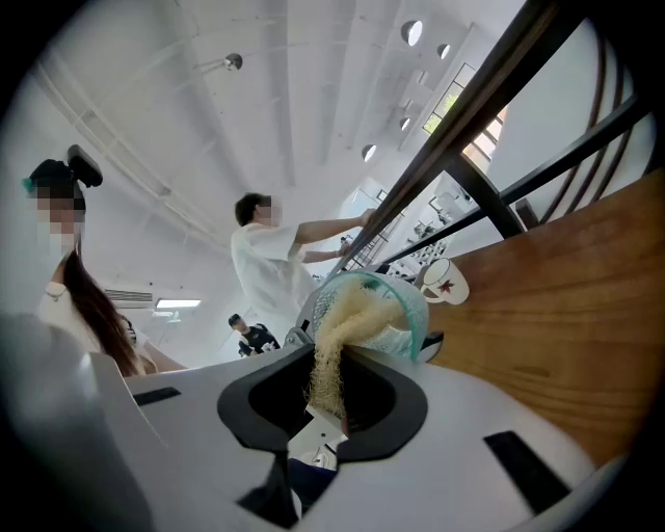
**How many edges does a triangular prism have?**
Nine edges

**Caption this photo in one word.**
Gripping

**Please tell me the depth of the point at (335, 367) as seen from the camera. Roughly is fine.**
Roughly 89 millimetres from the viewpoint.

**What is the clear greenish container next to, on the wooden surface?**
A white cup with a handle

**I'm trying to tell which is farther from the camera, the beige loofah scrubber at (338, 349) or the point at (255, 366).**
The beige loofah scrubber at (338, 349) lies farther out.

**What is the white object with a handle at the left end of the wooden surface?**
It is a white mug with a reddish leaf design.

